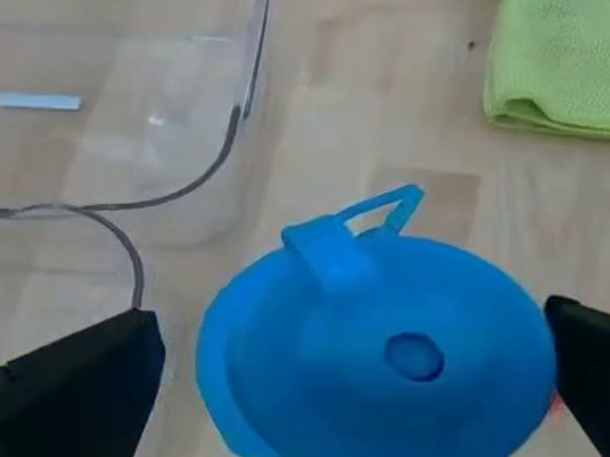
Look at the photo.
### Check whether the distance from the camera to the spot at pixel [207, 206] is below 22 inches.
Yes

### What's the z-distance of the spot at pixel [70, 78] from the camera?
10.3 inches

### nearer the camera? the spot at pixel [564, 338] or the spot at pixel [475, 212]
The spot at pixel [564, 338]

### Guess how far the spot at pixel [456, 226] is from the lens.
9.4 inches

